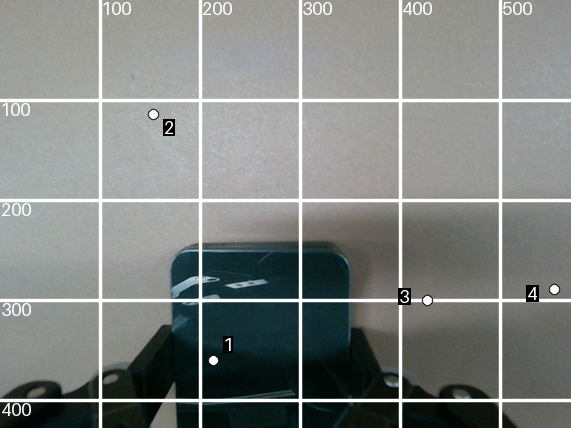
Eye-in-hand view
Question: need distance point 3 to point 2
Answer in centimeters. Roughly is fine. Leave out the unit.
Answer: 15

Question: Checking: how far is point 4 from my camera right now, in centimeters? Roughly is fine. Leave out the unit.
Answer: 14

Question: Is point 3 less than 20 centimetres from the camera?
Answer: Yes

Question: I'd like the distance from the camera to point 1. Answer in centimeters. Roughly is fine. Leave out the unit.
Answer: 14

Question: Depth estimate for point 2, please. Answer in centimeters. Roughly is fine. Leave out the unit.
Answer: 16

